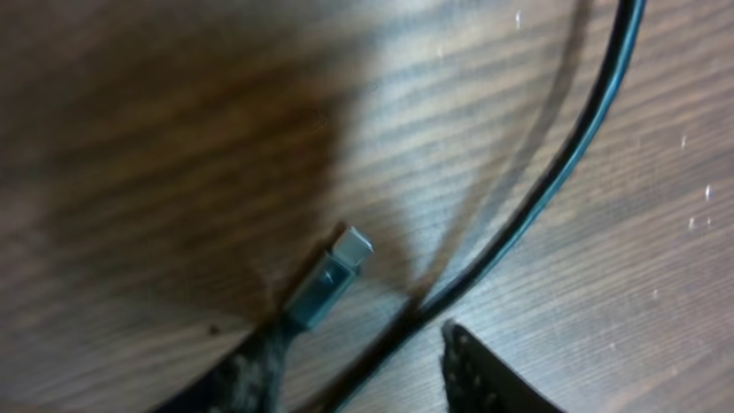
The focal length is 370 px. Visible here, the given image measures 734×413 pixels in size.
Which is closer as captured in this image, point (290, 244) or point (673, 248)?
point (290, 244)

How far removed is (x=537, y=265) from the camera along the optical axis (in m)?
0.11

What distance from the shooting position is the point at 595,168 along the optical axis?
0.10m

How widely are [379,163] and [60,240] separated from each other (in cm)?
7.4

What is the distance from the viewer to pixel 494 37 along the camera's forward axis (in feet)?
0.27

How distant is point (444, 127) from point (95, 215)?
81 millimetres

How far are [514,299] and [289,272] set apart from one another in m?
0.07

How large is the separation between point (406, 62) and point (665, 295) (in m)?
0.13

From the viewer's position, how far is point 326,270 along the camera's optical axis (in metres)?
0.10

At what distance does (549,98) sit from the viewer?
91 mm

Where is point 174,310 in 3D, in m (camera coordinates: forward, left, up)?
(0.095, 0.049, -0.026)

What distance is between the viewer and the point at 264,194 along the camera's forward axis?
87mm

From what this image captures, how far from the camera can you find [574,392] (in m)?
0.14

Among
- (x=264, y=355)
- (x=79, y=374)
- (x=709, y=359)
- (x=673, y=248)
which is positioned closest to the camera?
(x=264, y=355)

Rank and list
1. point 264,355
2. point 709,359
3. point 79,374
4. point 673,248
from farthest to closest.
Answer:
point 709,359 → point 673,248 → point 79,374 → point 264,355

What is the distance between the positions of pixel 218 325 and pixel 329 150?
0.06 metres

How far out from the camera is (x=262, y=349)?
75 millimetres

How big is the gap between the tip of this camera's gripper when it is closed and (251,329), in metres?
0.03

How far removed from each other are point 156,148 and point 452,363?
80mm

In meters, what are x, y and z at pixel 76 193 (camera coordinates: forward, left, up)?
(0.079, 0.062, 0.003)

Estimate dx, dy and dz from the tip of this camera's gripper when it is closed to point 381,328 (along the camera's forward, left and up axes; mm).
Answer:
(16, -5, -2)

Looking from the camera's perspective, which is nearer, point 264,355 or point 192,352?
point 264,355

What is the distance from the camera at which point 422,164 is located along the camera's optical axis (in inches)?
3.61

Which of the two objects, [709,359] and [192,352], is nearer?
[192,352]

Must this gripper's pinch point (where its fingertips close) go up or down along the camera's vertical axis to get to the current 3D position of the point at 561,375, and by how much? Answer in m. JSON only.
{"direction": "down", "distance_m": 0.029}

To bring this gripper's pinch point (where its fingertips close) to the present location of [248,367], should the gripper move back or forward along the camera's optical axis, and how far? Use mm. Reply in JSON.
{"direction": "back", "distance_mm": 27}

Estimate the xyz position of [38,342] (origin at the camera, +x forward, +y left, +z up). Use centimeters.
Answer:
(9.1, 8.1, -3.3)
